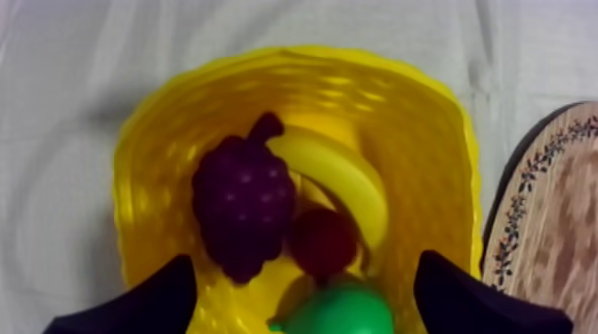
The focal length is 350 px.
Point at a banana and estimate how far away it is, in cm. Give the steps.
Position in the image: (349, 182)
Edges: (289, 127), (387, 223)
Span in pixels = √((387 − 289)² + (223 − 127)²) = 137 px
True span ≈ 9.9 cm
Distance from the camera = focal length × true span / span in pixels = 350 × 9.9 / 137 = 25.3 cm
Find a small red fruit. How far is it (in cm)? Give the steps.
Position in the image: (325, 242)
Edges: (297, 219), (349, 264)
Span in pixels = √((349 − 297)² + (264 − 219)²) = 69 px
True span ≈ 5.0 cm
Distance from the camera = focal length × true span / span in pixels = 350 × 5.0 / 69 = 25.4 cm
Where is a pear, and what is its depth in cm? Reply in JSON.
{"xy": [343, 310], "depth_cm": 22.0}
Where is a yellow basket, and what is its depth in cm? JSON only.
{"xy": [431, 142], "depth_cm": 19.4}
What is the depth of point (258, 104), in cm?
22.0
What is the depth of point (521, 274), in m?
0.266
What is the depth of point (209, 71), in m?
0.173
